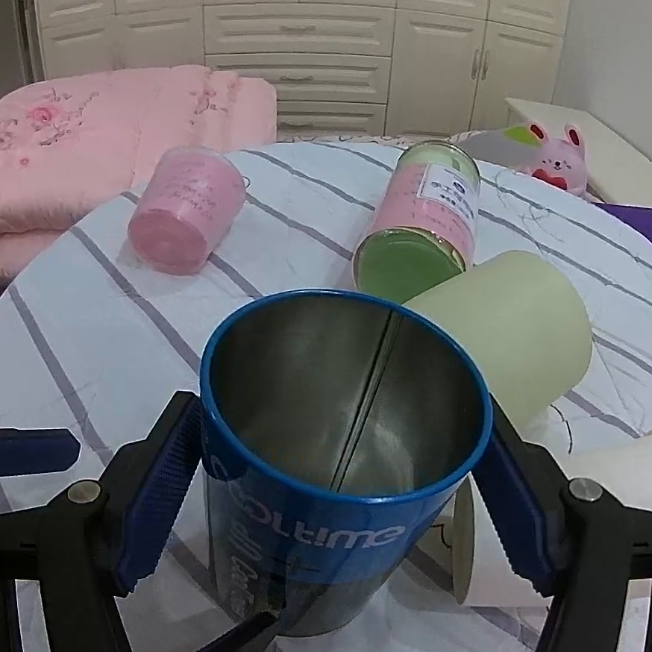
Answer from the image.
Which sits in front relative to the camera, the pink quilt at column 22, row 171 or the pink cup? It looks like the pink cup is nearer.
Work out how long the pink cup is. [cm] I make the pink cup about 8.5 centimetres.
